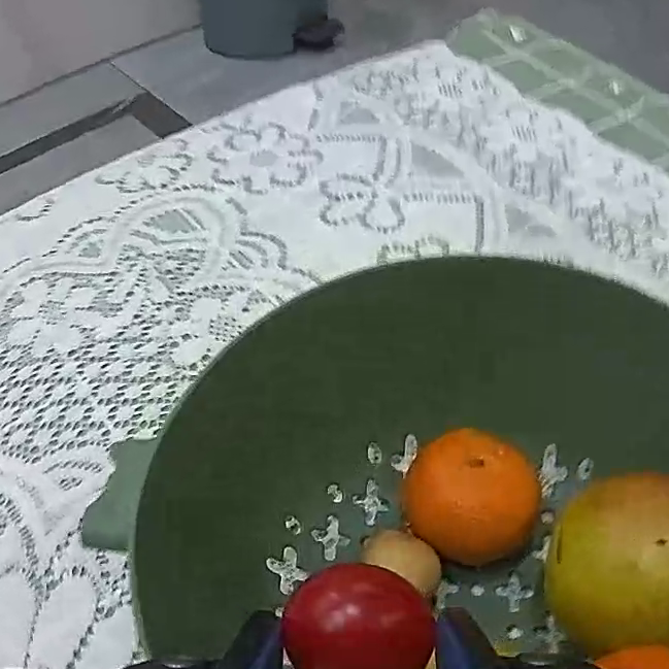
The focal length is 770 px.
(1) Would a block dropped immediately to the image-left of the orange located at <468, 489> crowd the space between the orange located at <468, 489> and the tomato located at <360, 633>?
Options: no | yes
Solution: yes
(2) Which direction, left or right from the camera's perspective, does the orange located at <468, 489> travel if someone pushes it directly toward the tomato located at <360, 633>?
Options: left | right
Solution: left
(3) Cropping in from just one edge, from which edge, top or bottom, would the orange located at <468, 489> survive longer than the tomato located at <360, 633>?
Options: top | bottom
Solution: bottom
